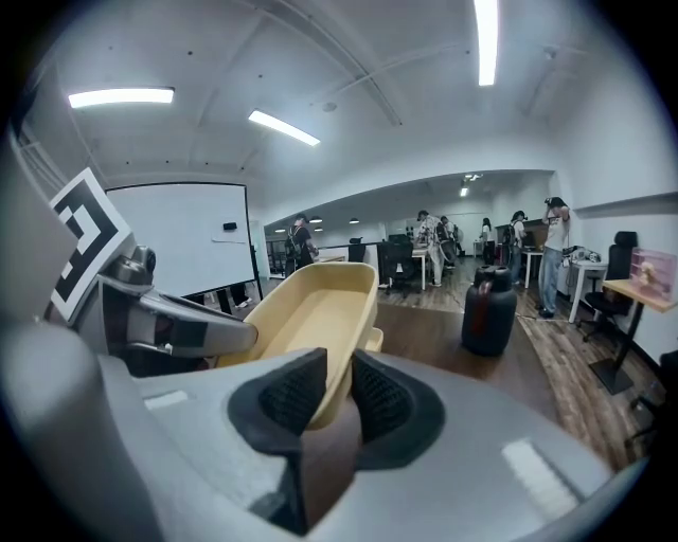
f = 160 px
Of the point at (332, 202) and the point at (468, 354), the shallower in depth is the point at (468, 354).
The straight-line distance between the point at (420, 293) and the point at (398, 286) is 2ft.
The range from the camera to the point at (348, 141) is 10ft.
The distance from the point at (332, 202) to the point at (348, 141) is 5ft.
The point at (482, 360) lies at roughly 1ft from the camera.
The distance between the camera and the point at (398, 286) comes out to 11ft.
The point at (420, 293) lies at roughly 9ft from the camera.
